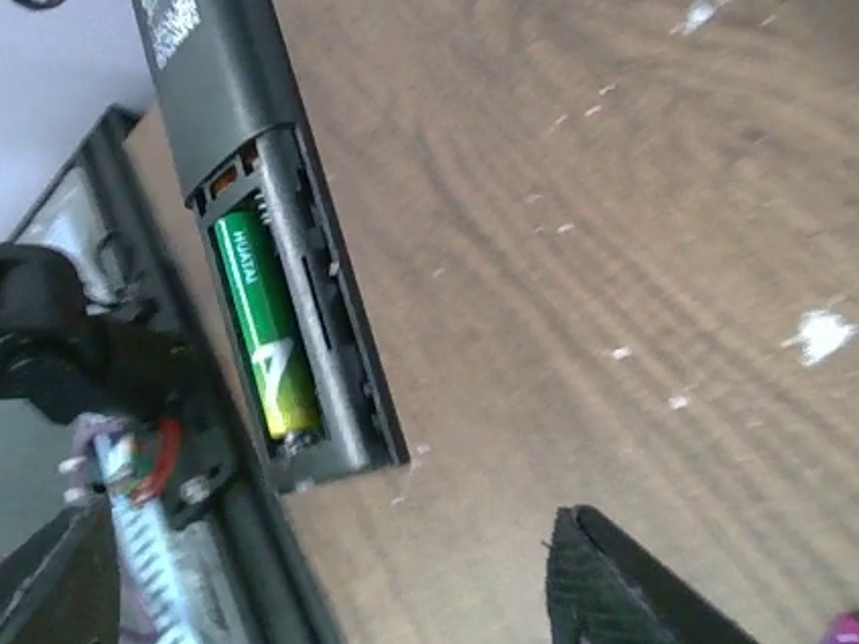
Q1. Using a camera frame where z increases straight out from the lens, is the z value of the green battery located at (258,289) smaller than that of the purple-blue battery located at (853,632)?
(A) yes
(B) no
A1. (A)

Q2. To crop away whatever lies beyond the purple-blue battery located at (853,632), on the side opposite the green battery located at (258,289), which edge of the image would you trim, left or right?
(A) left
(B) right
A2. (B)

Q3. To crop this photo so the green battery located at (258,289) stays in but the purple-blue battery located at (853,632) is cut off, which side should I trim from, left or right?
(A) left
(B) right
A3. (B)

Q4. Suppose a radar at the camera lens pinged once. Would the echo off the purple-blue battery located at (853,632) arrive before the echo off the green battery located at (258,289)?
(A) yes
(B) no
A4. (B)

